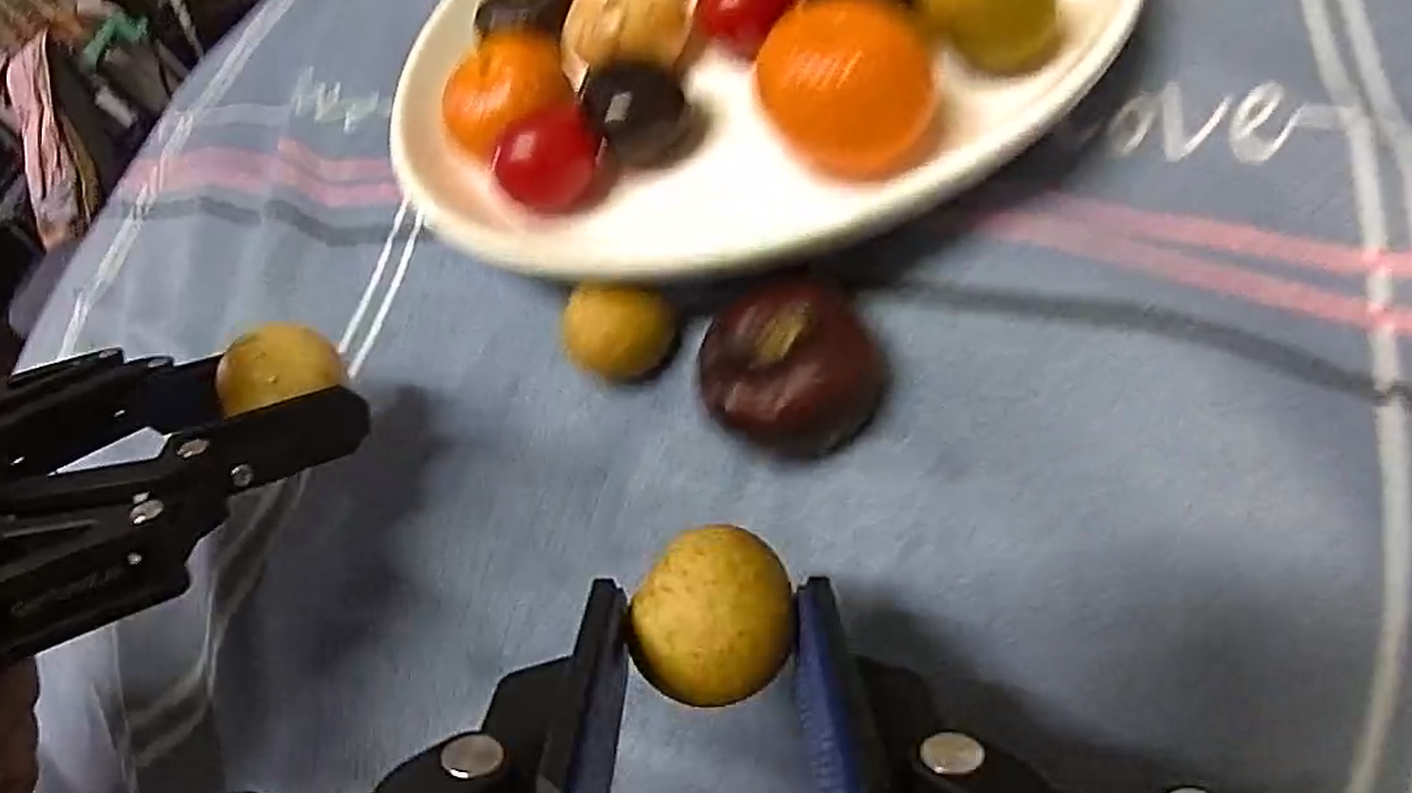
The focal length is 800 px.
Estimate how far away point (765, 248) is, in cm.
16.9
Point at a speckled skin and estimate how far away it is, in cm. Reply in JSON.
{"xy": [711, 613], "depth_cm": 11.0}
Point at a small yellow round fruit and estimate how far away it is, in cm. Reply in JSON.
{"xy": [619, 328], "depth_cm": 19.4}
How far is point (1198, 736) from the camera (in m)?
0.115
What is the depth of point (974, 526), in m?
0.153
